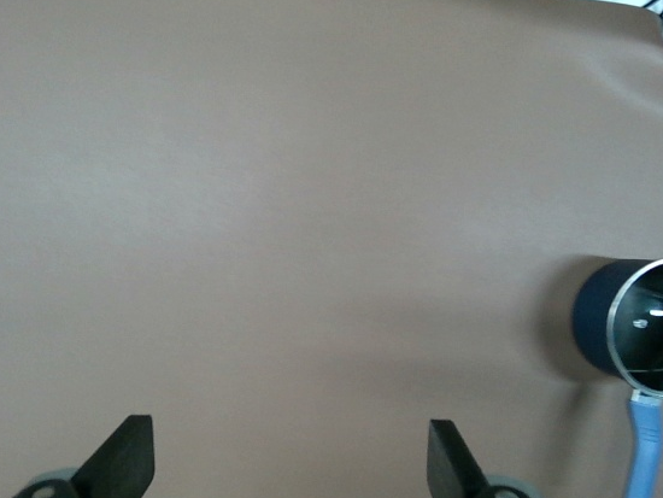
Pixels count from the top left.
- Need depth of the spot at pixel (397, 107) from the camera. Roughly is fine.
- Its depth is about 614 millimetres.
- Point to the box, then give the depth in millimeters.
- This photo doesn't show any box.
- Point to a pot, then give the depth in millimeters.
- (643, 329), 592 millimetres
